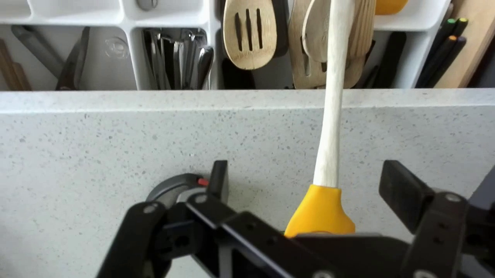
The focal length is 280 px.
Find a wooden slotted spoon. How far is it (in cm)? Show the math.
Location: (250, 24)
Endpoints: (223, 34), (276, 34)
Apparent size = 276 - 223 = 53 px
Physical size ≈ 5.9 cm
Depth = focal length · physical size / apparent size = 280 · 5.9 / 53 = 31.2 cm
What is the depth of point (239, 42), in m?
0.32
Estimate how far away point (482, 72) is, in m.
0.36
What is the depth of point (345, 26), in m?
0.25
